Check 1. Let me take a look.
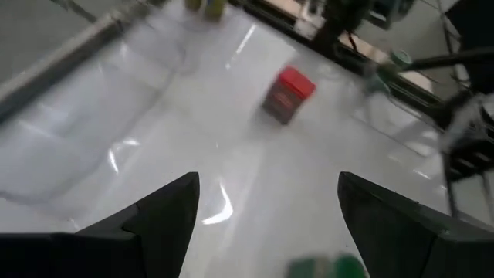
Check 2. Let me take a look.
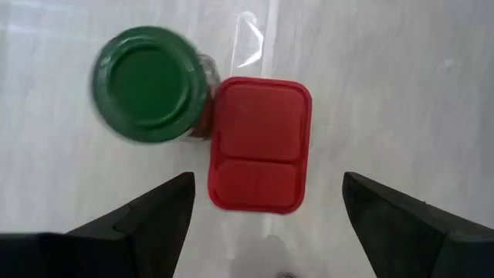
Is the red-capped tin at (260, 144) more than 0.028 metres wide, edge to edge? yes
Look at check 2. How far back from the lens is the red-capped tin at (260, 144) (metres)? 0.119
